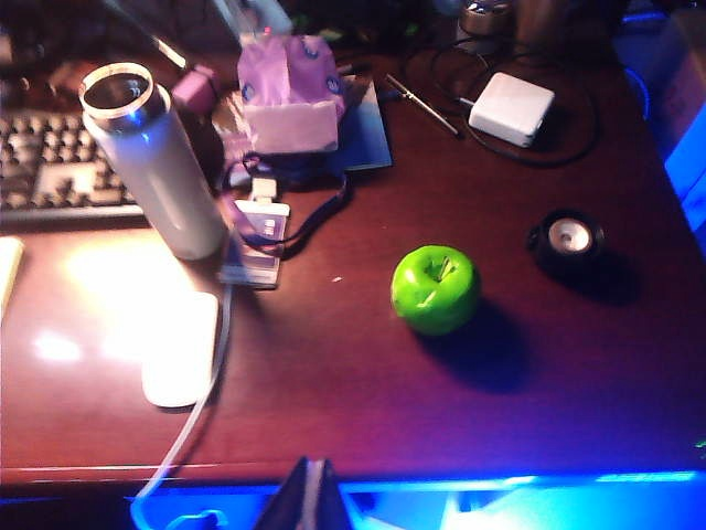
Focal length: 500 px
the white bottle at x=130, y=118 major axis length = 199 millimetres
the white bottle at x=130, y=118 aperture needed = 65 millimetres
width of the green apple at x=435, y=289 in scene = 78 millimetres
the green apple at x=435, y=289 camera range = 430 millimetres
